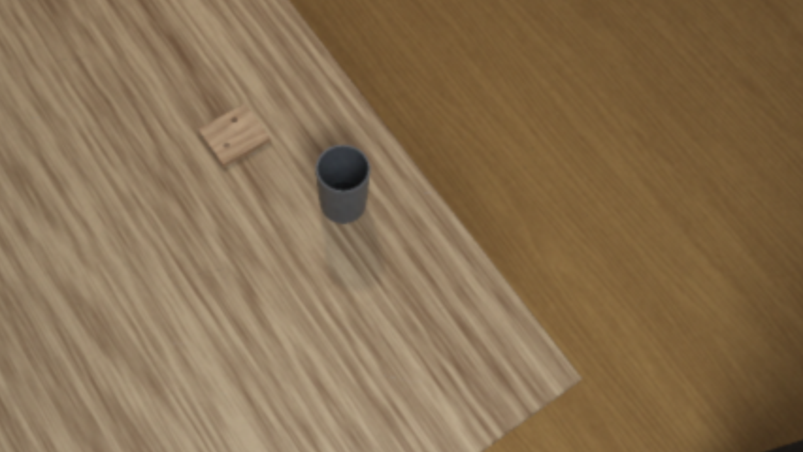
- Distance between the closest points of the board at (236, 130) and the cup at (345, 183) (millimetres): 90
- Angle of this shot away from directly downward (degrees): 25
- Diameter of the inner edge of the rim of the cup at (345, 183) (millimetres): 54
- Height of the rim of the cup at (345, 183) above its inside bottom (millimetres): 80
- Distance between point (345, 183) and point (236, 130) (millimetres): 145
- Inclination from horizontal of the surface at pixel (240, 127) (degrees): 2
